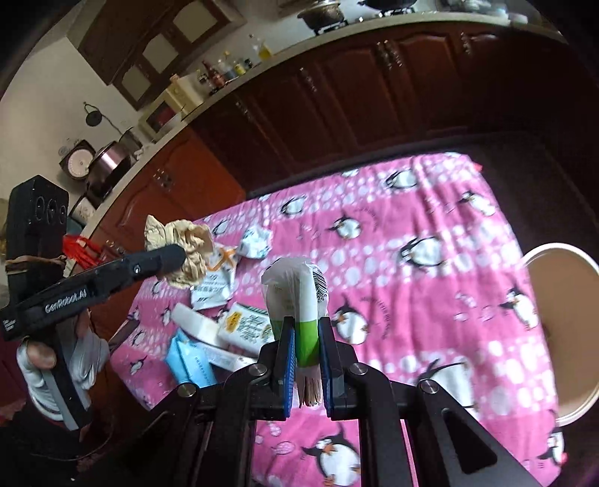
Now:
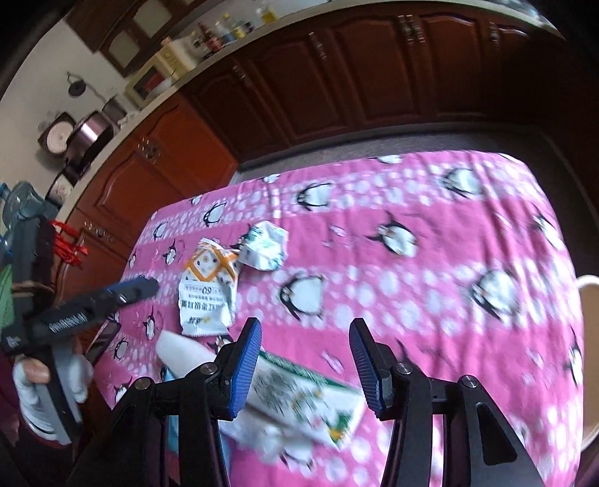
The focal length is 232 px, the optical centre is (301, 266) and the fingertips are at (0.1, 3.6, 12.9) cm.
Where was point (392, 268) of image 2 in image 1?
[342, 247]
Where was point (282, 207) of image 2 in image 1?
[271, 217]
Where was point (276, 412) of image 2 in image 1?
[251, 343]
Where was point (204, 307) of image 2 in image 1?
[210, 289]
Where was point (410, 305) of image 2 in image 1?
[353, 270]
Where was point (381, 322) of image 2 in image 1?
[331, 283]
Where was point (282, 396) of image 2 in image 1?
[256, 330]
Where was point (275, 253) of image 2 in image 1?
[263, 247]
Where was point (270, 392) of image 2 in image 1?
[248, 329]
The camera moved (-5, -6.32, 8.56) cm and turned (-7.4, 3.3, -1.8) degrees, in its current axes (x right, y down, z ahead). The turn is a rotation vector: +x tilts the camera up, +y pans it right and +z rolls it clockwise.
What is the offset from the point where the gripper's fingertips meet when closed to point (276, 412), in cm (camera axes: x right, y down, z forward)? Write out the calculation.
Match in image 1: (251, 343)
Lens distortion: too large to triangulate
Depth: about 15.3 cm
Right of the camera: about -1.9 cm
Down from the camera: about 11.3 cm
From the fingertips = (right, down, depth) - fingertips = (-1.9, 11.3, 15.3) - (0.1, 3.6, 12.9) = (-2.0, 7.7, 2.4) cm
Is that point where the fingertips would close? no
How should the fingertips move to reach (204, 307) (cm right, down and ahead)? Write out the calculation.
Match in image 1: (210, 289)
Lens distortion: small
Corrected for the turn = (210, 289) rotated by (7.4, -3.3, 1.8) degrees = (194, 256)
Shift in y = 256 - 307 = -51 px
Pixels from centre = 256 - 266 = -10 px
Depth = (focal length * move down - pixels from centre * move ahead) / shift = (232 * (-6.32) - (-10) * 8.56) / (-51) = (-1466.24 - (-85.6)) / (-51) = -1380.64 / (-51) = 27.1 cm
Right of the camera: about -12.2 cm
Down from the camera: about 5.2 cm
From the fingertips = (right, down, depth) - fingertips = (-12.2, 5.2, 27.1) - (0.1, 3.6, 12.9) = (-12.3, 1.6, 14.2) cm
Is that point where the fingertips would close? no
